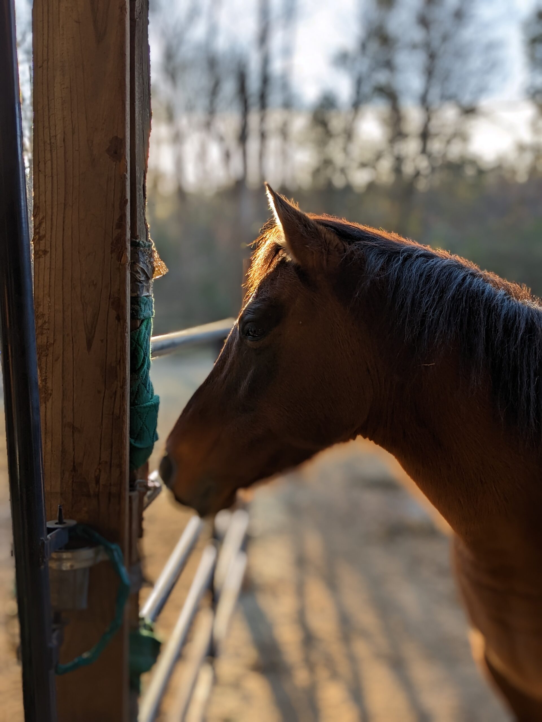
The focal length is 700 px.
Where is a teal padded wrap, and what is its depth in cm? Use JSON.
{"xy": [142, 384], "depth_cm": 119.7}
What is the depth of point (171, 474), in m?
1.39
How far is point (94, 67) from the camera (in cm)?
106.8
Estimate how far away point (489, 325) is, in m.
1.29
